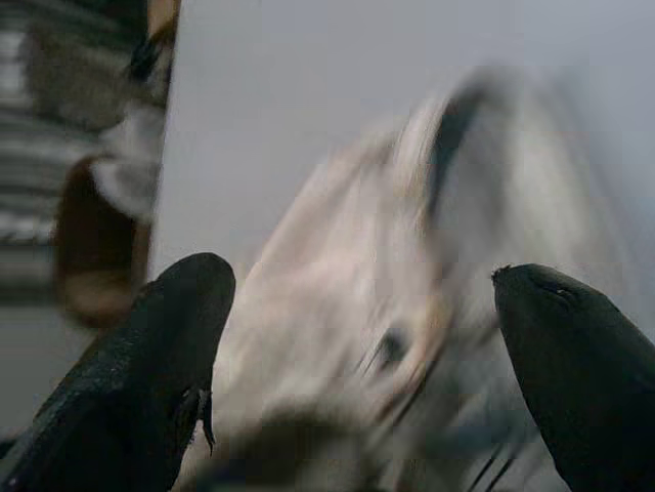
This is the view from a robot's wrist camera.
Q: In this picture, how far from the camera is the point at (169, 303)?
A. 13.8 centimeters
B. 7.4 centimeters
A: B.
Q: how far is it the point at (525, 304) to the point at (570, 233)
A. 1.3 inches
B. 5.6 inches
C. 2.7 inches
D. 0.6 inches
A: C.
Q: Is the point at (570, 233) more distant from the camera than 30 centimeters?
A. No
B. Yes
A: A.
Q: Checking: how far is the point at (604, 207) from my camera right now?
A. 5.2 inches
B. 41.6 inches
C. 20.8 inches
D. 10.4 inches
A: A.
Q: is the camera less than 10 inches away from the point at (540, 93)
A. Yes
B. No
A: A.
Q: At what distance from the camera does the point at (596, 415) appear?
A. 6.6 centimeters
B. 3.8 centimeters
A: A.
